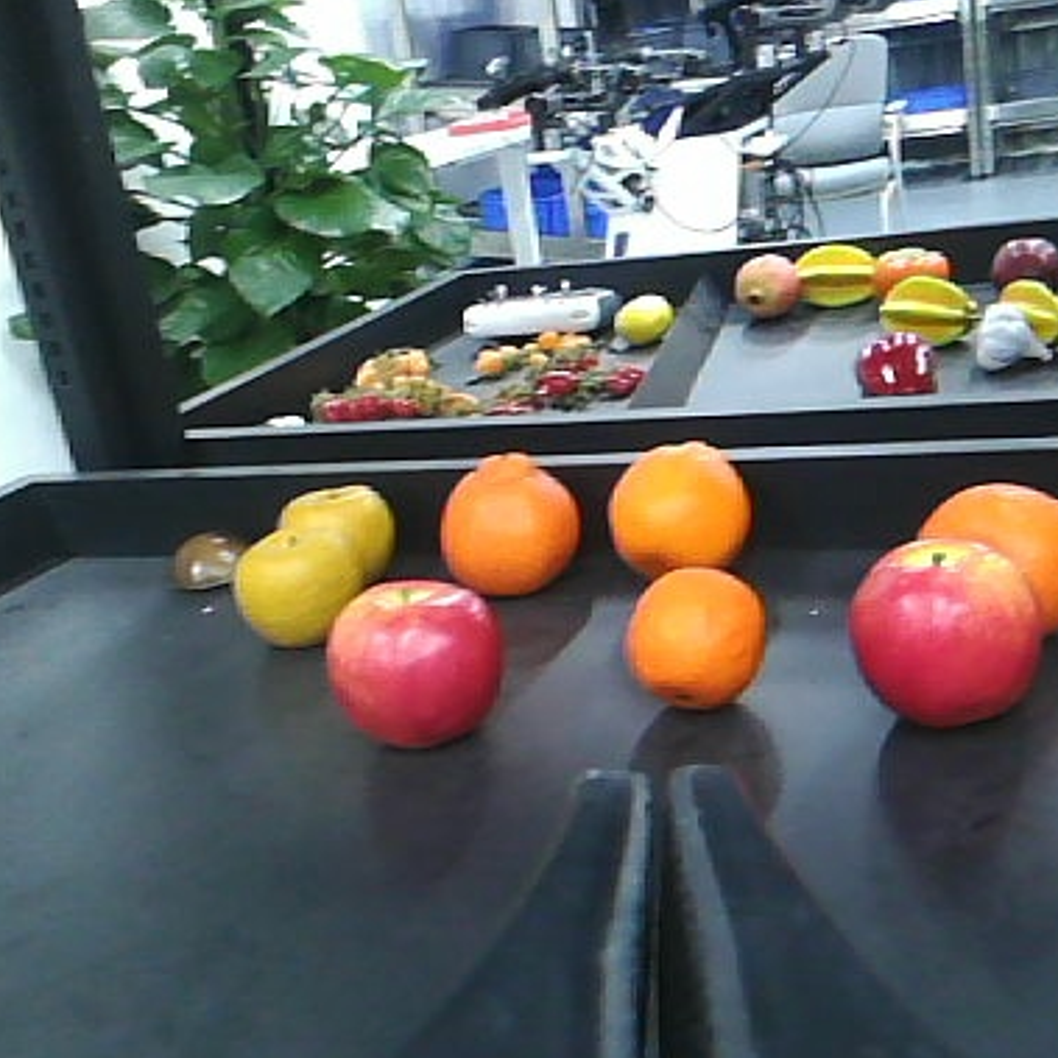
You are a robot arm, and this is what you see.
Since the black tray seen at <140, 956> won't move, the blushed red apple must go to the left in the image to meet it.
Vertical direction of the green plant from the blushed red apple in the frame: up
Vertical direction in the photo, the black tray seen at <140, 956> to the blushed red apple: up.
Pushing the green plant to the blushed red apple moves it, in depth from the camera, closer
To be in the horizontal centre of the wrist-camera image, the green plant would need to be nudged to the right.
Pushing the green plant to the black tray seen at <140, 956> moves it, in depth from the camera, closer
